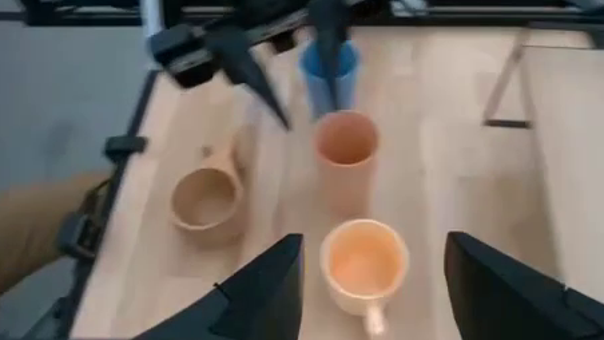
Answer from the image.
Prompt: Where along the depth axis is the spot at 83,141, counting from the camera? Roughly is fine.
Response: Around 168cm

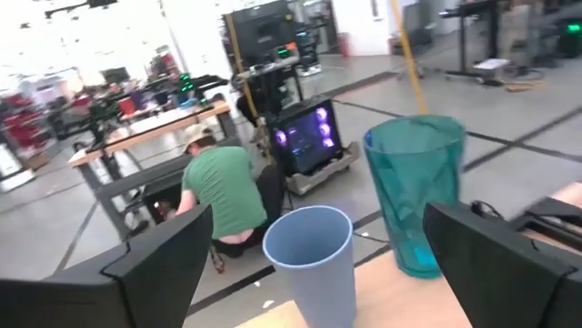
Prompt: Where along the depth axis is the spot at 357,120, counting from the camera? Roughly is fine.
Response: Around 355cm

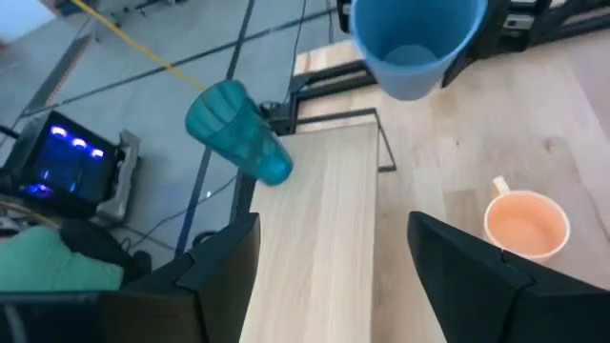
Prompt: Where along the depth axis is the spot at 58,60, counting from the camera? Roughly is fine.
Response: Around 412cm

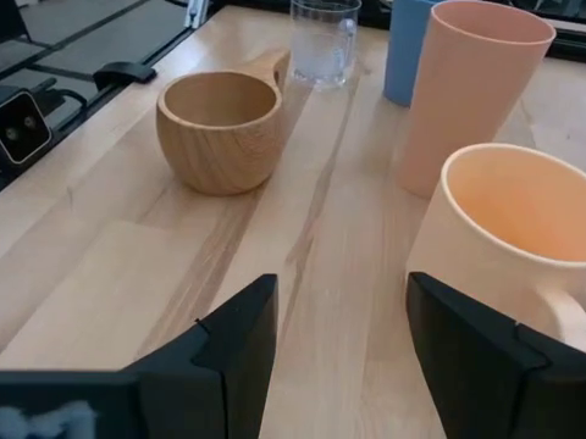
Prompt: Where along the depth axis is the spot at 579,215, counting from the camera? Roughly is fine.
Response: Around 20cm

